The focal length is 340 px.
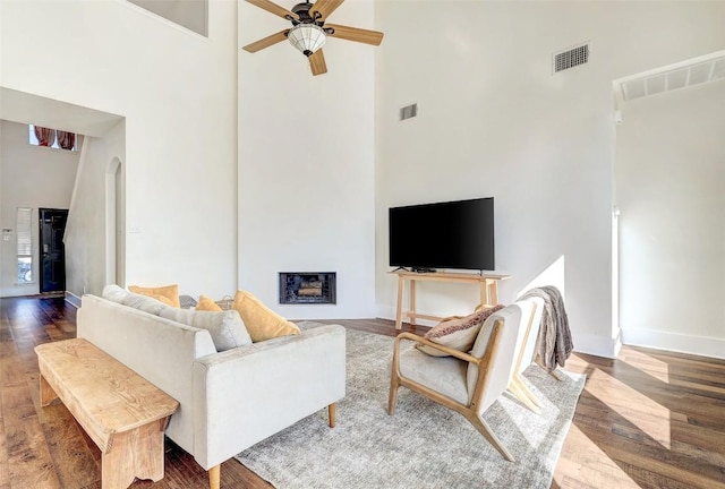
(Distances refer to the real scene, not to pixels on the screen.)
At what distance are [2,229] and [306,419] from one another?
9.76m

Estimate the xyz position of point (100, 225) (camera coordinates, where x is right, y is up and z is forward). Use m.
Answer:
(-4.14, 0.29, 5.29)

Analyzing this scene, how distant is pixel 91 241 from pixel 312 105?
4429 mm

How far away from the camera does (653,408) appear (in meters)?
2.40

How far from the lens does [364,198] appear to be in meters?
5.41

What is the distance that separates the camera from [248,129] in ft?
17.4

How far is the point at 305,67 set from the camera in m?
5.32

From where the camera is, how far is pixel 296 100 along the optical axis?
17.6 feet

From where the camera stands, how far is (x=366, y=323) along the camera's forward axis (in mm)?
4973

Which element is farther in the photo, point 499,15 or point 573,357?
point 499,15

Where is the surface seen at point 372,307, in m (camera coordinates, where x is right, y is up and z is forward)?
(0.15, -1.01, 5.37)

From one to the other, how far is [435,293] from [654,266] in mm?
2496

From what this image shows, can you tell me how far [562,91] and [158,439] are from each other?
15.3 ft

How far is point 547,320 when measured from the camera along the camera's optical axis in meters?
2.50

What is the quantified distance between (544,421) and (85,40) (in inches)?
241

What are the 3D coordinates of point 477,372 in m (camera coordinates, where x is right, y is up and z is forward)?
(0.62, -0.69, 1.81)

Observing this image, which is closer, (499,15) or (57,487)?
(57,487)

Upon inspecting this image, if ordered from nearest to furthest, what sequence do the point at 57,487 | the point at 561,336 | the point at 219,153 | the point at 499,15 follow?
the point at 57,487
the point at 561,336
the point at 499,15
the point at 219,153

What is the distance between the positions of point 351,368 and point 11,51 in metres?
4.92

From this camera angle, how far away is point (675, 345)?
362 centimetres

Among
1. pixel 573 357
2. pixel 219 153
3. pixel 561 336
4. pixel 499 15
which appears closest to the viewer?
pixel 561 336

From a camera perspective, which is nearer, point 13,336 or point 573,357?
point 573,357

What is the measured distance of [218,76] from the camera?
527 centimetres
